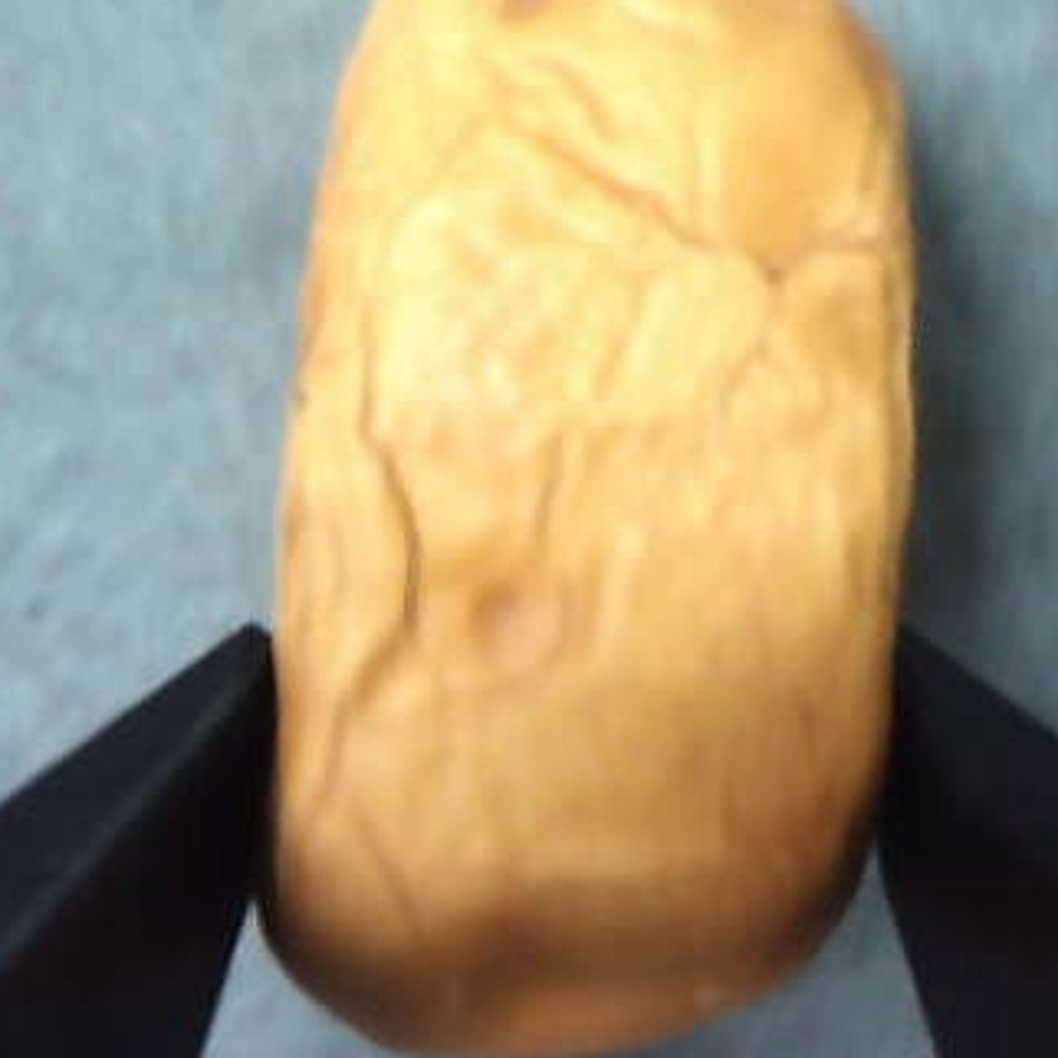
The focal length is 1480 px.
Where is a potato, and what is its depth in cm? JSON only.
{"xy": [606, 438], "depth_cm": 9.6}
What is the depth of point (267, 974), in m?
0.14
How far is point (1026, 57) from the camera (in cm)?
15.6
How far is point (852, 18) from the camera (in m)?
0.11
